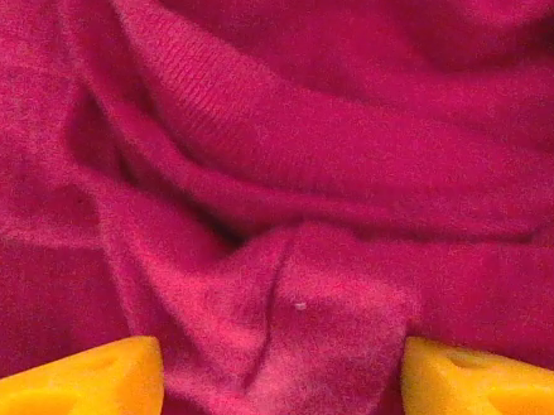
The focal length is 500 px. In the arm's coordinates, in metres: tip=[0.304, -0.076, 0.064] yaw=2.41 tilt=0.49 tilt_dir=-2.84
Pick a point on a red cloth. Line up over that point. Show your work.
Red cloth: at (275, 122)
Spot straight below the gripper: (282, 363)
Error right in the picture ≈ -0.003 m
Error up in the picture ≈ 0.045 m
Picture right, in the arm's axes = (cos(yaw), sin(yaw)) = (cos(2.41), sin(2.41)) = (-0.744, 0.668)
Picture up, in the arm's axes = (-sin(yaw), cos(yaw)) = (-0.668, -0.744)
Move = error right · picture right + error up · picture up = -0.003 · (-0.744, 0.668) + 0.045 · (-0.668, -0.744) = (-0.028, -0.035) m
New position = tip + move = (0.304, -0.076) + (-0.028, -0.035) = (0.276, -0.111) m
Length of the move = √((-0.028)² + (-0.035)²) = 0.045 m
Lined up already (within 0.02 m)? 0.045 ≥ 0.02, so no
